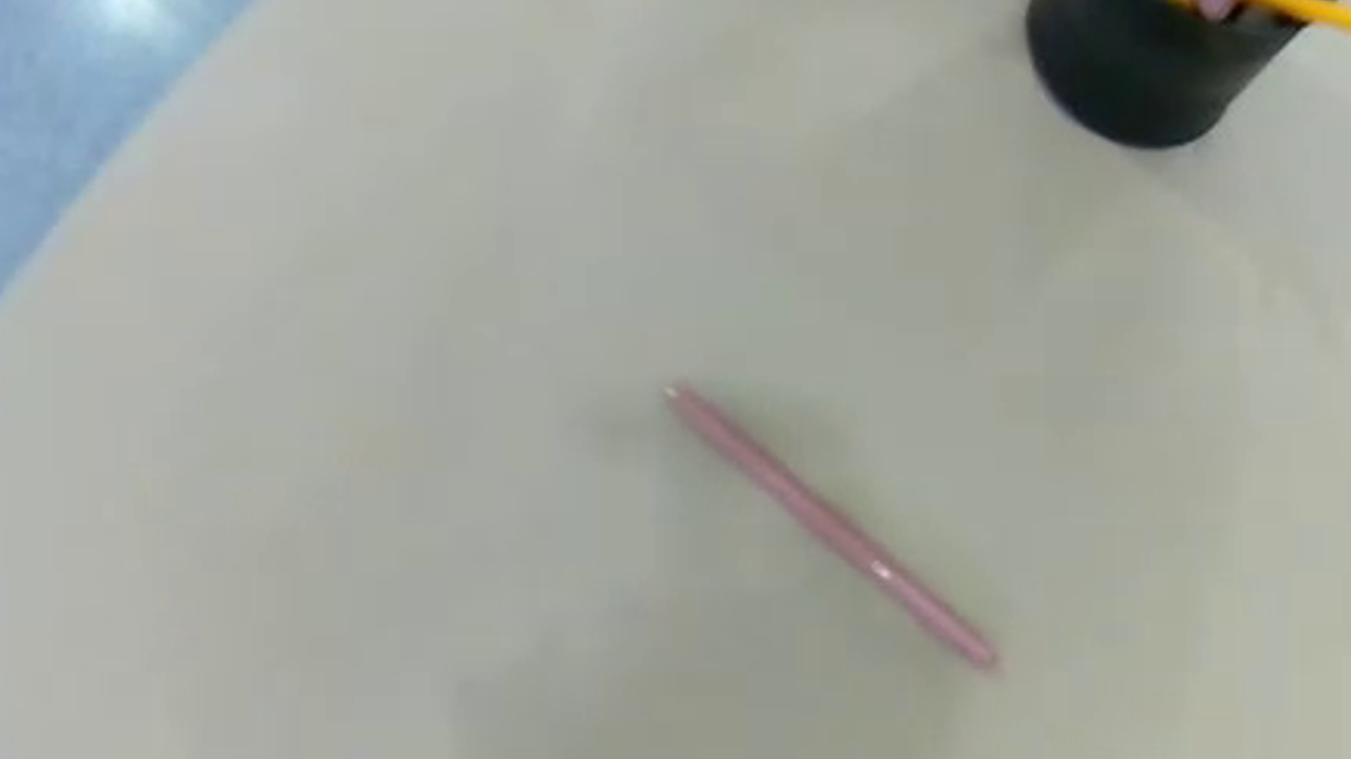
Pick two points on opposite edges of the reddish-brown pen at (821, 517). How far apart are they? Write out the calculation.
True size: about 14.3 cm
Edge pixels: (668, 387), (994, 664)
Size in the image = sqrt((994 - 668)^2 + (664 - 387)^2) = 428 px
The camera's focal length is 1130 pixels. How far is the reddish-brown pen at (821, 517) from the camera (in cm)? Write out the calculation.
Depth = focal length * true size / size in the image = 1130 * 14.3 / 428 = 37.8 cm
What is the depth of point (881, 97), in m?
0.37
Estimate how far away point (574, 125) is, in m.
0.38
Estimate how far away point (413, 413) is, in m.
0.38
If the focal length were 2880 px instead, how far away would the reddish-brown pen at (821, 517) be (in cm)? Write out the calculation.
Depth = focal length * true size / size in the image = 2880 * 14.3 / 428 = 96.2 cm
